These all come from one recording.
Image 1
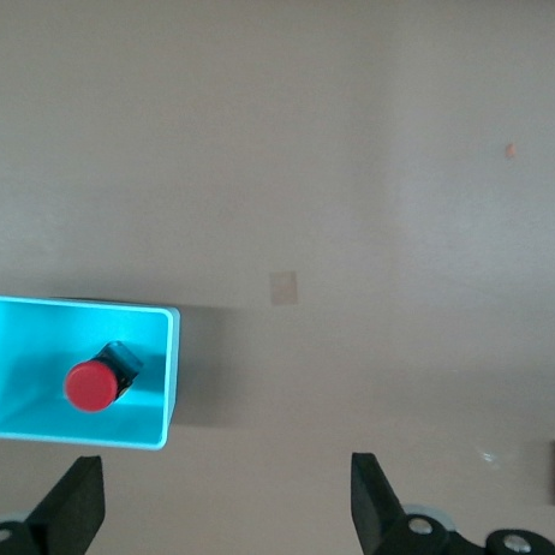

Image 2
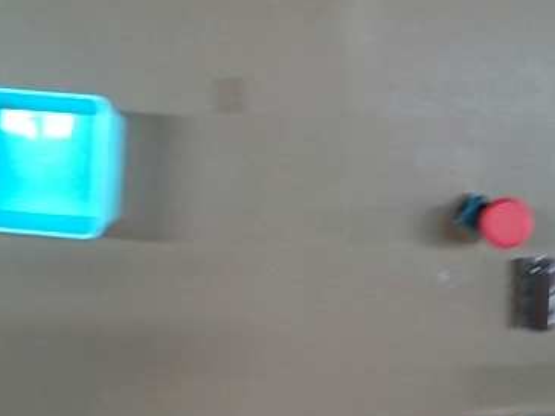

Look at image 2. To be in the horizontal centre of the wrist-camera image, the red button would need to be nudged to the left.
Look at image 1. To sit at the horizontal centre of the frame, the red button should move right.
